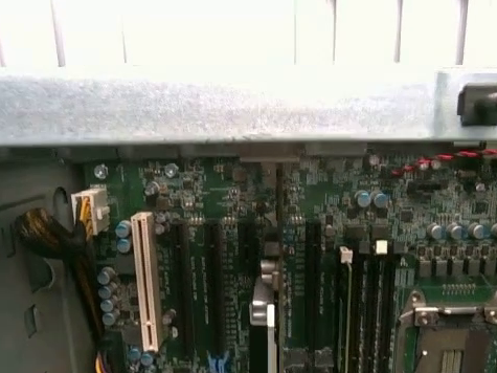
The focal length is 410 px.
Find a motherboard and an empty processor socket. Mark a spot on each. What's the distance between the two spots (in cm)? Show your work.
Motherboard: pixel (451, 211), depth: about 25.4 cm
Empty processor socket: pixel (450, 359), depth: about 27.8 cm
Difference in the image plane: about 10.0 cm
Depth difference = 27.8 - 25.4 = 2.4 cm
Distance = sqrt(difference in the image plane^2 + depth difference^2) = sqrt(10.0^2 + 2.4^2) = 10.3 cm
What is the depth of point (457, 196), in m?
0.25
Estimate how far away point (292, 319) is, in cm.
26.7
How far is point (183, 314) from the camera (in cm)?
26.5
